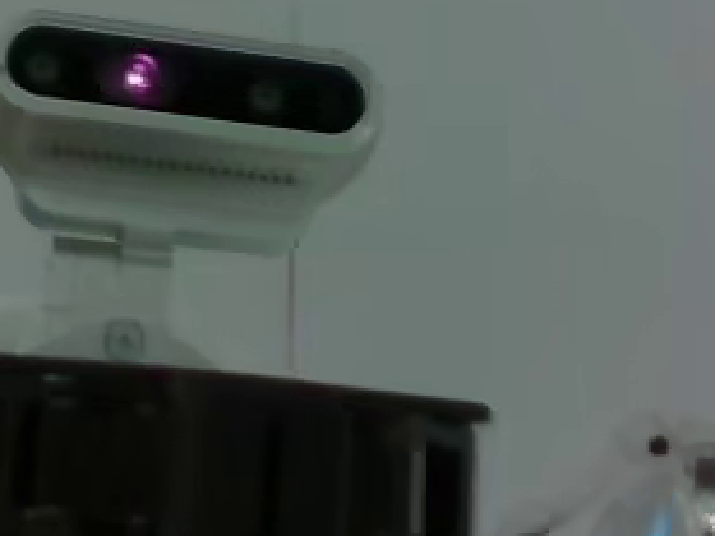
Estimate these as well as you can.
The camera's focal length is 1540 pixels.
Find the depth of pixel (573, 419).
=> The camera is 76.3 cm from pixel (573, 419).
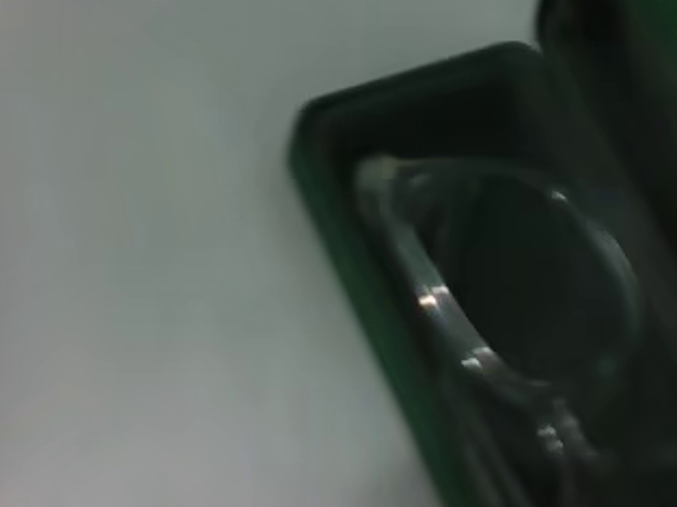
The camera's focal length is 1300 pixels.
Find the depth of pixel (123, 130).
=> The camera is 30.0 cm from pixel (123, 130).
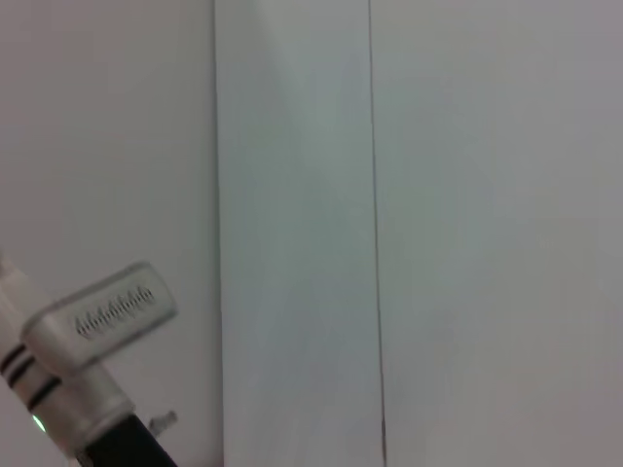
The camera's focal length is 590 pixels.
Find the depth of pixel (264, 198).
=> The camera is 93.3 cm from pixel (264, 198).
